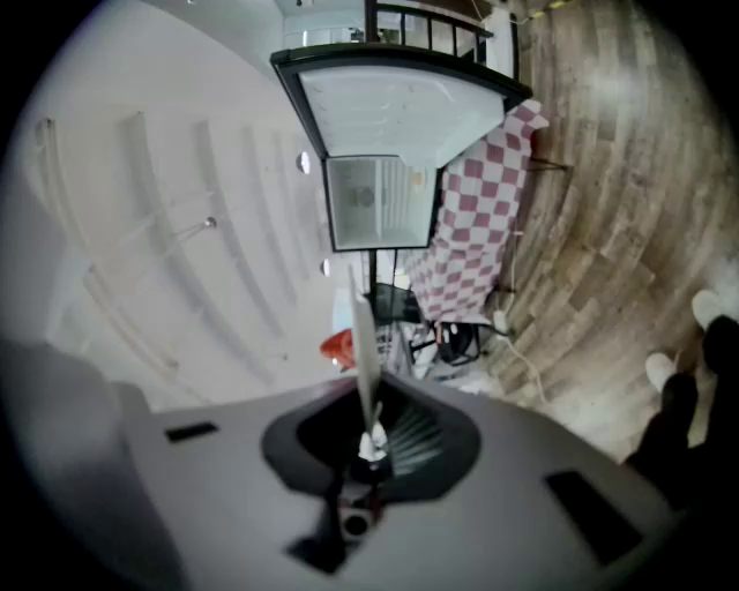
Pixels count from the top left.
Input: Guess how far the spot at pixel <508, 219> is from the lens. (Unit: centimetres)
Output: 60.6 cm
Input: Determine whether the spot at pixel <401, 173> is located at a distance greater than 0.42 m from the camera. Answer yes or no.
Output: Yes
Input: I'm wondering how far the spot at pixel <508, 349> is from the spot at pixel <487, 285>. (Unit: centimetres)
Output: 71.9 cm
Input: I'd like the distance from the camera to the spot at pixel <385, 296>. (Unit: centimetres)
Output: 141.3 cm
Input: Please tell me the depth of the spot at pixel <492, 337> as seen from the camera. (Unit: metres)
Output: 1.323 m
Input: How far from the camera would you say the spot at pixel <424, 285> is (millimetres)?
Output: 945 mm
